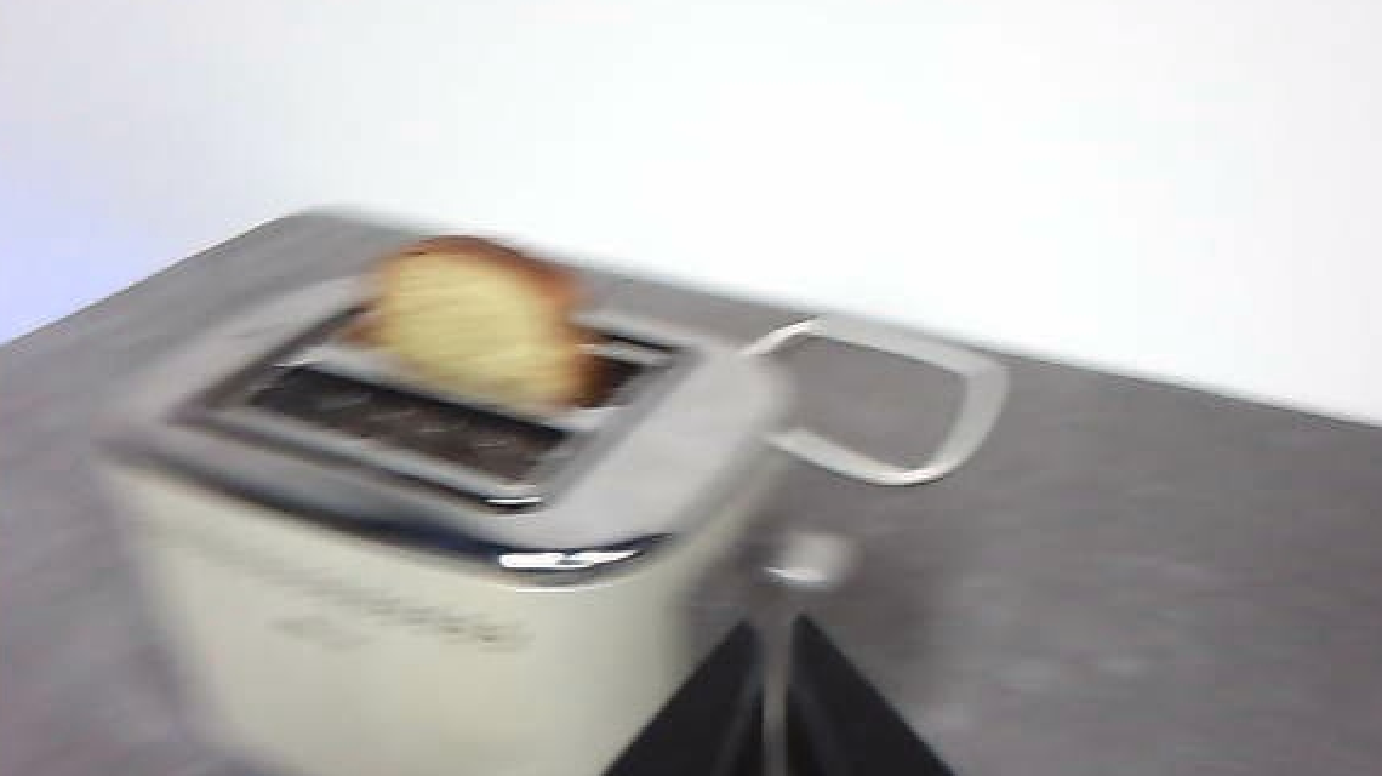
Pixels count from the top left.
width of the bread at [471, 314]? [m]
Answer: Approximately 0.061 m
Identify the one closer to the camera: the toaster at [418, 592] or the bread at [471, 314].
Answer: The toaster
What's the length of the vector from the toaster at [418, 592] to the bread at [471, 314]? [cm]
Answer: Approximately 12.8 cm
